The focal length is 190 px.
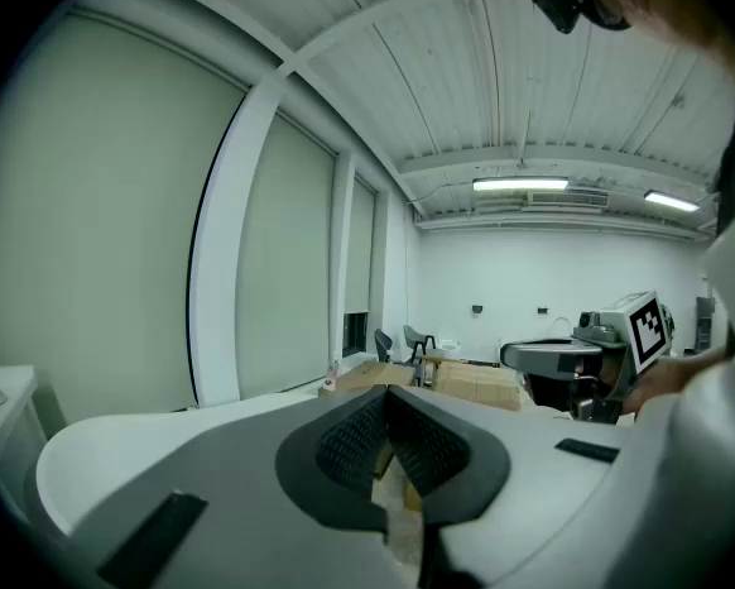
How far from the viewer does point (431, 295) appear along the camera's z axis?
11.750ft

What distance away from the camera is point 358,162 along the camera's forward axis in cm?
187.4

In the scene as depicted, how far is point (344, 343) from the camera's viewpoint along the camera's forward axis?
2.484 m

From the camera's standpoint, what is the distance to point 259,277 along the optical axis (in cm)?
124.9

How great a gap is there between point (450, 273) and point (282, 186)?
311.1 cm

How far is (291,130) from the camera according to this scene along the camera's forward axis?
4.195 feet

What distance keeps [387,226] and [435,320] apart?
206.4cm

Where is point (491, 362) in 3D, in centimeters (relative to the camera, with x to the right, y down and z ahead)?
(223.9, 125.3, 295.7)

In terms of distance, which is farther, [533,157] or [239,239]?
[533,157]

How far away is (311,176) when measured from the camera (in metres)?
1.557

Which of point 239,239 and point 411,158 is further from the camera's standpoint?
point 411,158

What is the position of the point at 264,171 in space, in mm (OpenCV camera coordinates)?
(-767, -890, 1170)

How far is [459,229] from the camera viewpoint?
3.348m

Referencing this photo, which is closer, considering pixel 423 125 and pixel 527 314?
pixel 423 125

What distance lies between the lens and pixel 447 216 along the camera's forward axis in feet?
10.776

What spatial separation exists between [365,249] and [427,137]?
1.537 meters

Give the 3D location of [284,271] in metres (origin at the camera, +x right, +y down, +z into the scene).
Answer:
(-0.642, -0.178, 1.424)

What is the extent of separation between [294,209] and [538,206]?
3.401m

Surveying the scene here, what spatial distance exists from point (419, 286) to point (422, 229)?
1192mm

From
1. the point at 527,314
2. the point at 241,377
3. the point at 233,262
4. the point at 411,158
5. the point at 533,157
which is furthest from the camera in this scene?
the point at 527,314

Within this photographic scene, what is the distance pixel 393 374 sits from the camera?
1524mm

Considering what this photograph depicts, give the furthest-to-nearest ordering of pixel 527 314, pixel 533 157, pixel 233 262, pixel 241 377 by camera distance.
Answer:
pixel 527 314 > pixel 533 157 > pixel 241 377 > pixel 233 262

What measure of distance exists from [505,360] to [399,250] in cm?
277.3
